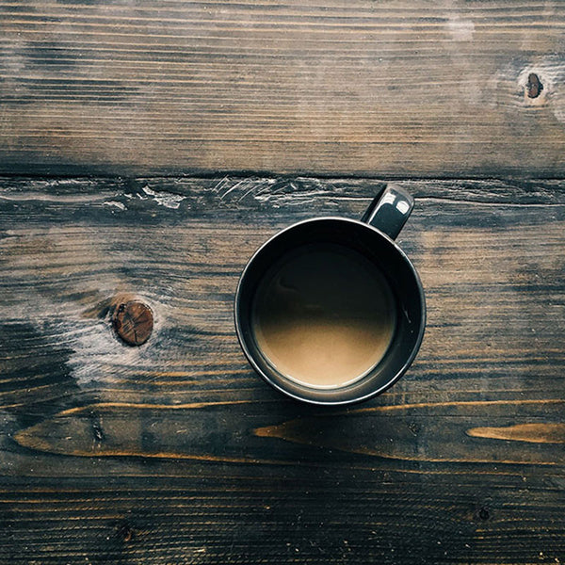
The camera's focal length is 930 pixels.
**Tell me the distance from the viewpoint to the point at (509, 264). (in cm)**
roughly 46.8 cm

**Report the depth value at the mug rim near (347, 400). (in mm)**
roughly 420 mm

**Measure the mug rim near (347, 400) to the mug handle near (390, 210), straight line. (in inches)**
roughly 3.5 in

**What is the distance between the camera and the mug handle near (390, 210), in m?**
roughly 0.418 m

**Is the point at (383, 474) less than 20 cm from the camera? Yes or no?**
no

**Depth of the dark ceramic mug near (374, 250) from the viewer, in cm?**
roughly 44.0 cm

